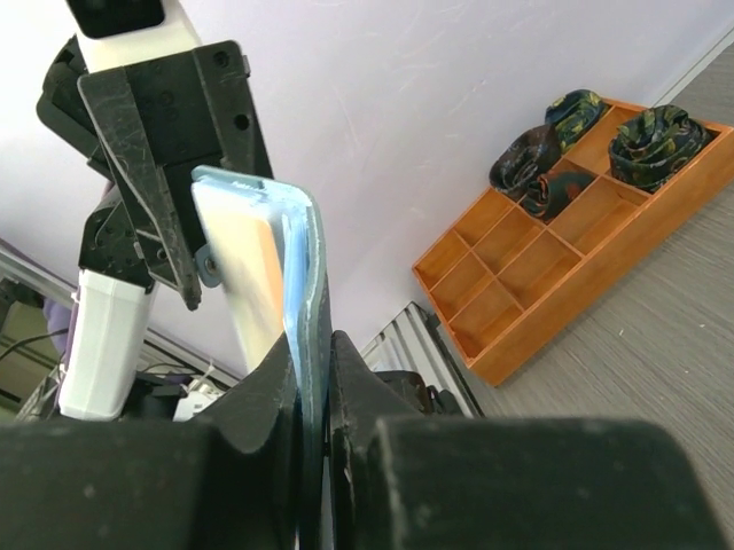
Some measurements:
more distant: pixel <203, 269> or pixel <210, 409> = Pixel <203, 269>
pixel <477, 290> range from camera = 69 cm
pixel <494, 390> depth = 59 cm
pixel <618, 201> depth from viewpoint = 60 cm
